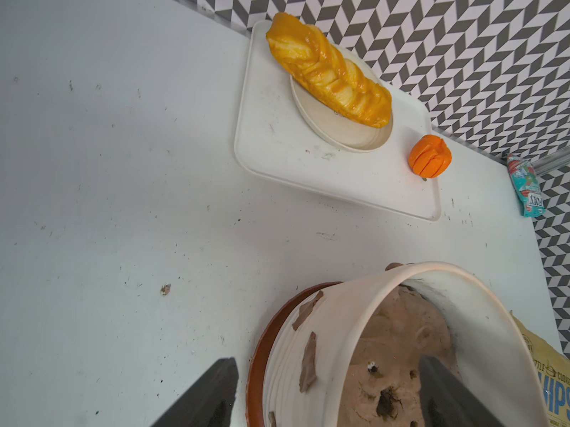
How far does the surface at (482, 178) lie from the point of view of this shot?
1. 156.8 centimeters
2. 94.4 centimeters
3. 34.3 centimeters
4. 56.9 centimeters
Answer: 4
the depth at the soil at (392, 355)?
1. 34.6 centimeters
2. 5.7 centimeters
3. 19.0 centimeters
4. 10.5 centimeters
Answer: 3
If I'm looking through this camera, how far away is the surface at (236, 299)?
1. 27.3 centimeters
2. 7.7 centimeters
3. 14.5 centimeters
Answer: 1
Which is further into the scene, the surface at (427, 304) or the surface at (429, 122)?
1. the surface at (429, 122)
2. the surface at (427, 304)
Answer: 1
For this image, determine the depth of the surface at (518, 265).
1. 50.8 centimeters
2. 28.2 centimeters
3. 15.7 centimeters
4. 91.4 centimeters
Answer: 1
